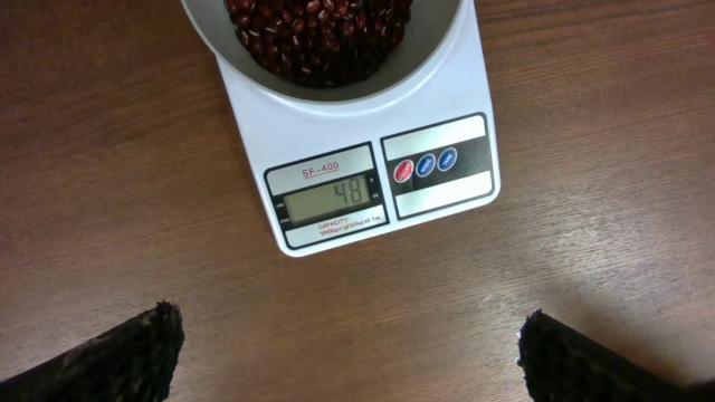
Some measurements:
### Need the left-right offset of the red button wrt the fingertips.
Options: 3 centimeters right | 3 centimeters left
3 centimeters right

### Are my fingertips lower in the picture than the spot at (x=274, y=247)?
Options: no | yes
yes

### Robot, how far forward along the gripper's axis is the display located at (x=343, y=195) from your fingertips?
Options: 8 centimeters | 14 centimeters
14 centimeters

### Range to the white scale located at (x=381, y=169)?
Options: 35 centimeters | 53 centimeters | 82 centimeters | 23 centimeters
23 centimeters

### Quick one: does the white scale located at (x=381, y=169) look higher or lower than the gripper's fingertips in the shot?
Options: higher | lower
higher

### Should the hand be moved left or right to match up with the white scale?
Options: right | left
right

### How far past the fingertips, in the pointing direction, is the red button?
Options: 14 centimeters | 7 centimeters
14 centimeters

